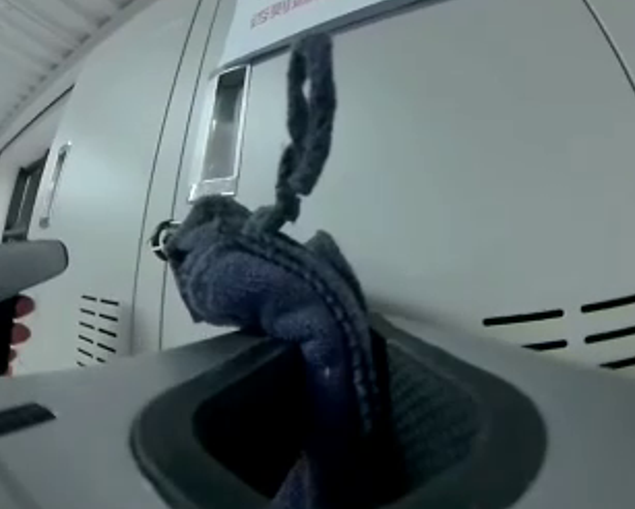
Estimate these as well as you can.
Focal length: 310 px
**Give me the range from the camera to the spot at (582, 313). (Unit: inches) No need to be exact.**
About 4 inches.

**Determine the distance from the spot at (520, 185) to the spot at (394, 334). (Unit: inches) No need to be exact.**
About 3 inches.

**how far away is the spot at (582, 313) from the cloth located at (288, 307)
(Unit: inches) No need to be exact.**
About 4 inches.

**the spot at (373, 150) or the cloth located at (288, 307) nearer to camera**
The cloth located at (288, 307).

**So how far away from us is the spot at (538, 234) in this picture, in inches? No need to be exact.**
About 4 inches.

